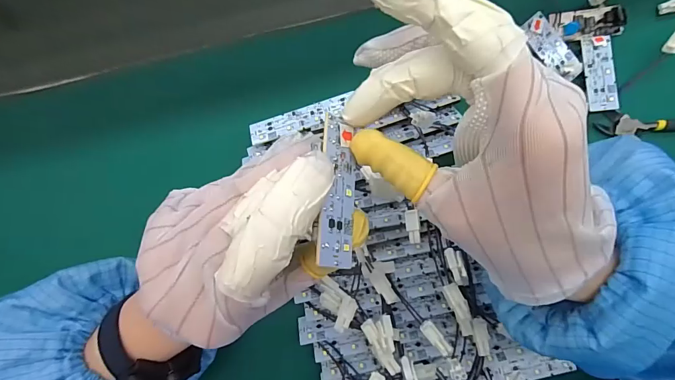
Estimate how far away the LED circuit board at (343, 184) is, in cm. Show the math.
Edges: (341, 120), (333, 267)
Actual size ≈ 6.2 cm
Size in the image = √((341 - 333)² + (267 - 120)²) = 147 px
Focal length ≈ 380 px
Depth = focal length · actual size / size in the image = 380 · 6.2 / 147 = 16.0 cm
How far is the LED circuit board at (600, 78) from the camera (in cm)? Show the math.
Edges: (595, 36), (604, 111)
Actual size ≈ 6.5 cm
Size in the image = √((604 - 595)² + (111 - 36)²) = 76 px
Depth = focal length · actual size / size in the image = 380 · 6.5 / 76 = 32.5 cm
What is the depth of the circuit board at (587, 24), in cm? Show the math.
Edges: (550, 23), (626, 13)
Actual size ≈ 6.6 cm
Size in the image = √((626 - 550)² + (23 - 13)²) = 77 px
Depth = focal length · actual size / size in the image = 380 · 6.6 / 77 = 32.6 cm
